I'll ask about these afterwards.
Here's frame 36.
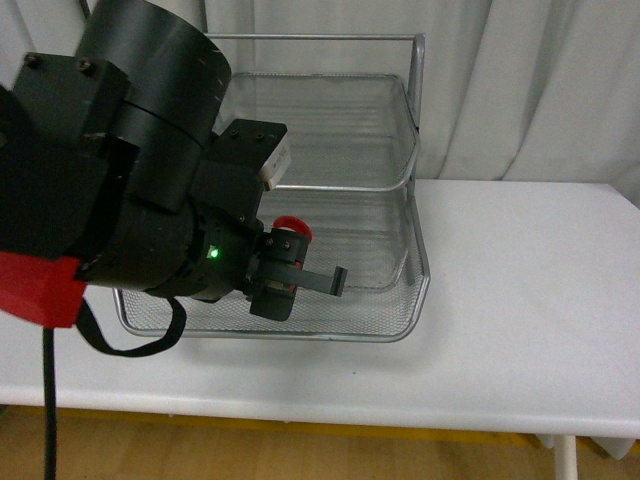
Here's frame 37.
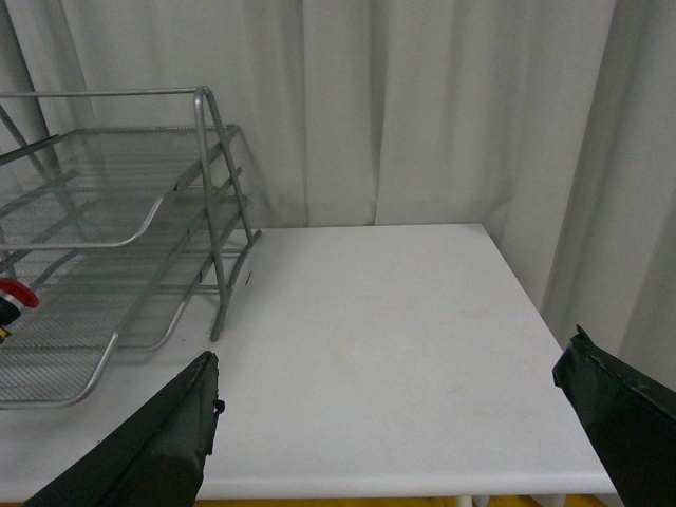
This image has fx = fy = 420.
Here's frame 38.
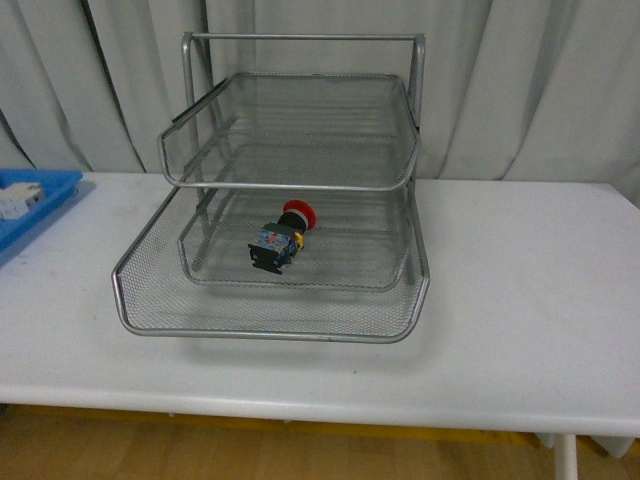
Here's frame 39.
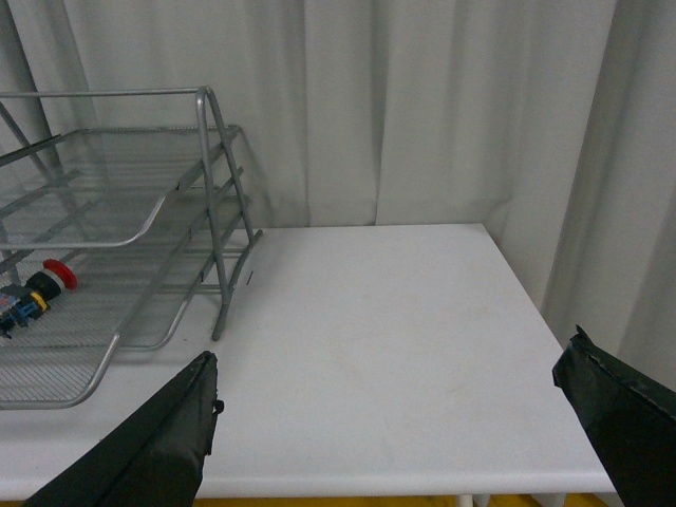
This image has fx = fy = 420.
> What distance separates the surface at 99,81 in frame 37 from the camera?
Approx. 0.586 meters
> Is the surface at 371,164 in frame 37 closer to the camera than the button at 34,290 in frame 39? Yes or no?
No
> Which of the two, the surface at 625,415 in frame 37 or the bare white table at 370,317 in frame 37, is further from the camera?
The bare white table at 370,317 in frame 37
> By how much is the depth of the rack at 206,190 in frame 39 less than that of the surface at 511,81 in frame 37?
0.126 meters
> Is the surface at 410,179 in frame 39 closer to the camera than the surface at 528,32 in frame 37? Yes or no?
No
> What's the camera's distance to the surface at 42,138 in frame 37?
Approx. 0.624 meters
